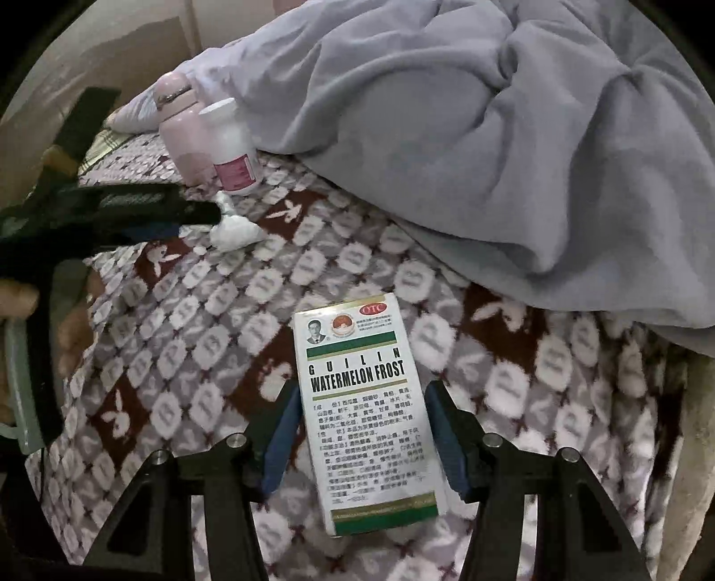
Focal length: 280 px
How far is pixel (484, 116) from where the picture was taken?
=> 9.9cm
How far is pixel (358, 540) from where the picture was taken?
=> 9.7cm
How far is pixel (532, 294) from where the picture was taken?
=> 12.6cm
How far is pixel (288, 249) from where the picture was taken?
=> 20.0cm
